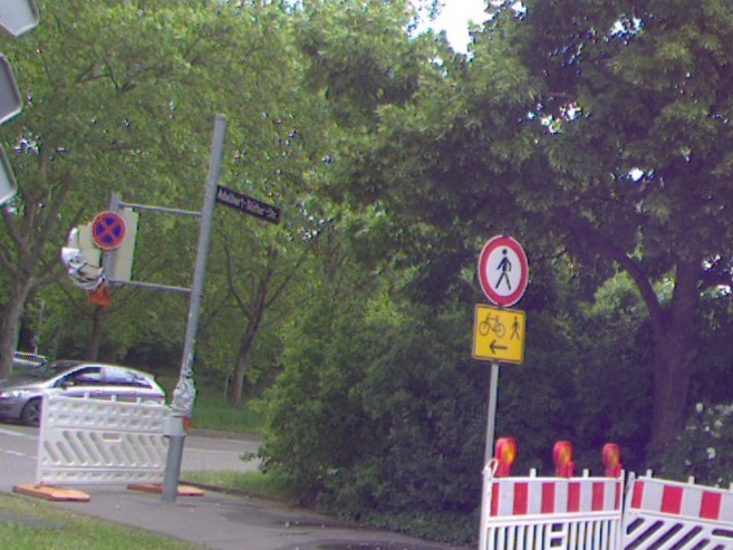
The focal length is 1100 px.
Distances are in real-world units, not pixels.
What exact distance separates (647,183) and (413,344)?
3.44 m

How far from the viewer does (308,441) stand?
13.9 meters

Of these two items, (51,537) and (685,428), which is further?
(685,428)

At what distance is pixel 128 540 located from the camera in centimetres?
963

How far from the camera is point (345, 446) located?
14764mm

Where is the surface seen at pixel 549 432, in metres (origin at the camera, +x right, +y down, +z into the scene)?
(2.25, 1.86, 13.60)

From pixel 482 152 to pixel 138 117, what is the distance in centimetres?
2111

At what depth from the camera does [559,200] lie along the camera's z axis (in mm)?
10939

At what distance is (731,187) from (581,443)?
423 cm

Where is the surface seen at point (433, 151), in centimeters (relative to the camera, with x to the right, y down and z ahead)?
(69, -117, 1122)

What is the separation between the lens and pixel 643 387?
43.3ft

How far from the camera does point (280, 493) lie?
15.0 meters

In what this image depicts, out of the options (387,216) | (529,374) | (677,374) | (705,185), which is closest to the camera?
(705,185)

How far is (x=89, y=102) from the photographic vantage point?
86.0ft

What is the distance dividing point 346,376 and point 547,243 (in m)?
4.48

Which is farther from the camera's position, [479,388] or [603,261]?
[479,388]

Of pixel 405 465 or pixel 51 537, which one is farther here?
pixel 405 465

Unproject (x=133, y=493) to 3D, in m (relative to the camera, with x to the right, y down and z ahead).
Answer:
(-2.75, 2.57, 14.11)

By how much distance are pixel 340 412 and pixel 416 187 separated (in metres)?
3.13

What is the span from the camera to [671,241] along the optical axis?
1103 cm

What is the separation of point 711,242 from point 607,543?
3.49 meters

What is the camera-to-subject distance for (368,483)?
13.4 meters

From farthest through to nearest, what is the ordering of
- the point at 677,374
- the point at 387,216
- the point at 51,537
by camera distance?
the point at 387,216 → the point at 677,374 → the point at 51,537
